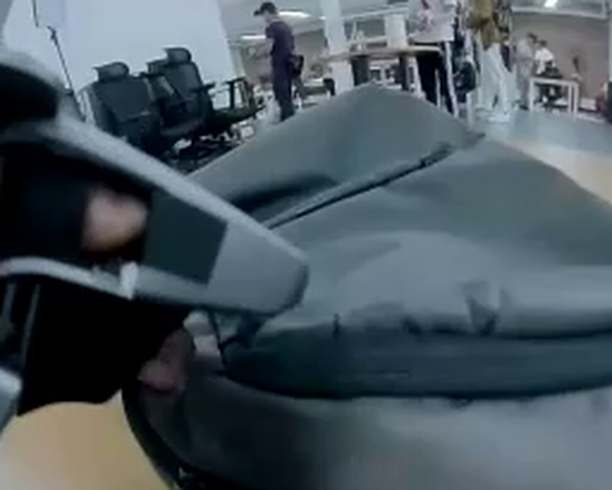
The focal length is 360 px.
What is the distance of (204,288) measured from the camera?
0.118 meters

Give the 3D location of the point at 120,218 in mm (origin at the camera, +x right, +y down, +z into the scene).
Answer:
(-54, -10, 102)

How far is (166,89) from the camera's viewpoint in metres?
3.379

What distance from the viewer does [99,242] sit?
99mm

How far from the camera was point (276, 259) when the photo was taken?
0.450 ft

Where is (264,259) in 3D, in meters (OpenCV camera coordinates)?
(-0.015, 0.005, 0.133)

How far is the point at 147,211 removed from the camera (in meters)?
0.106

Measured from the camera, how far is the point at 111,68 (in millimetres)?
3012

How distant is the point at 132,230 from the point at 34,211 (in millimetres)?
31

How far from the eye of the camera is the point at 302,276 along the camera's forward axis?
149 mm

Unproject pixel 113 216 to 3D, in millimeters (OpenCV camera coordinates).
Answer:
(-56, -11, 101)

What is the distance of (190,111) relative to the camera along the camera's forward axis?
3.426m

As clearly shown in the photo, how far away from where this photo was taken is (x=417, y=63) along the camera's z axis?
10.785 feet
